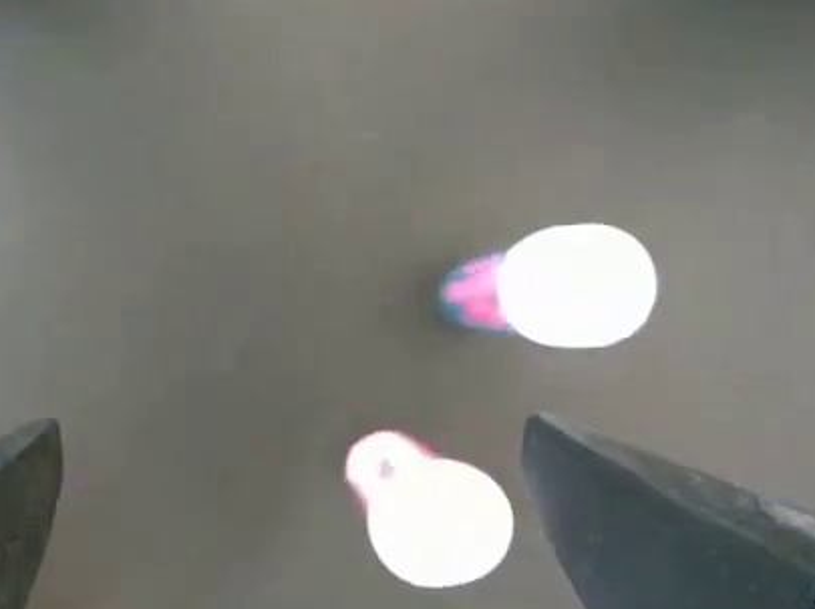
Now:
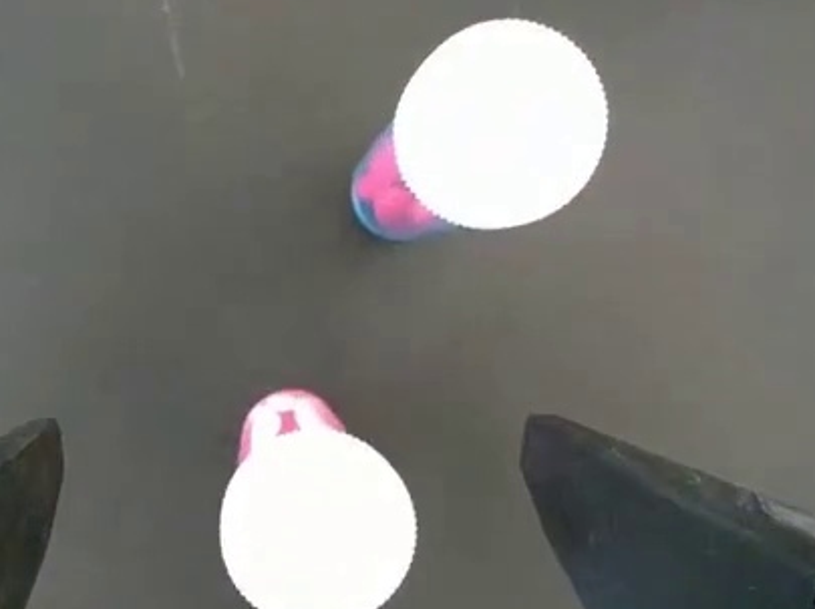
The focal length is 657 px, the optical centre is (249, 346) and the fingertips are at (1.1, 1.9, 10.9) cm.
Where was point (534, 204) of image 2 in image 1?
[591, 335]
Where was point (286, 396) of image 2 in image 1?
[380, 439]
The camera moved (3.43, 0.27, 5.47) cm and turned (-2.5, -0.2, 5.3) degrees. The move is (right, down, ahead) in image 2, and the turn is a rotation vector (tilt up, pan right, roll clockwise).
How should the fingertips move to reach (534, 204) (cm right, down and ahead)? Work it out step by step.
Match in image 1: (591, 335)
Lens distortion: small
Corrected for the turn = (591, 335) rotated by (2.5, 0.2, -5.3) degrees = (591, 274)
Parallax in y = 274 − 204 = 70 px
Pixels from centre = 274 − 346 = -72 px
Depth = (focal length × move down − pixels from centre × move ahead) / parallax = (657 × 0.27 − (-72) × 5.47) / 70 = (177.39 − (-393.84)) / 70 = 571.23 / 70 = 8.2 cm
Right of the camera = (x − centre x) × depth / focal length = (534 − 249) × 8.2 / 657 = 3.6 cm
Down from the camera = (y − centre y) × depth / focal length = (204 − 346) × 8.2 / 657 = -1.8 cm
Offset = (right, down, depth) − fingertips = (3.6, -1.8, 8.2) − (1.1, 1.9, 10.9) = (2.5, -3.7, -2.7) cm
If I closed now, would that point be between the fingertips? no
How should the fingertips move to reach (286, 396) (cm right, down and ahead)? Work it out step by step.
Match in image 1: (380, 439)
Lens distortion: small
Corrected for the turn = (380, 439) rotated by (2.5, 0.2, -5.3) degrees = (388, 397)
Parallax in x = 388 − 286 = 102 px
Pixels from centre = 388 − 249 = 139 px
Depth = (focal length × move right − pixels from centre × move ahead) / parallax = (657 × 3.43 − 139 × 5.47) / 102 = (2253.51 − 760.33) / 102 = 1493.18 / 102 = 14.6 cm
Right of the camera = (x − centre x) × depth / focal length = (286 − 249) × 14.6 / 657 = 0.8 cm
Down from the camera = (y − centre y) × depth / focal length = (396 − 346) × 14.6 / 657 = 1.1 cm
Offset = (right, down, depth) − fingertips = (0.8, 1.1, 14.6) − (1.1, 1.9, 10.9) = (-0.3, -0.8, 3.7) cm
If I closed now, would that point be between the fingertips? no
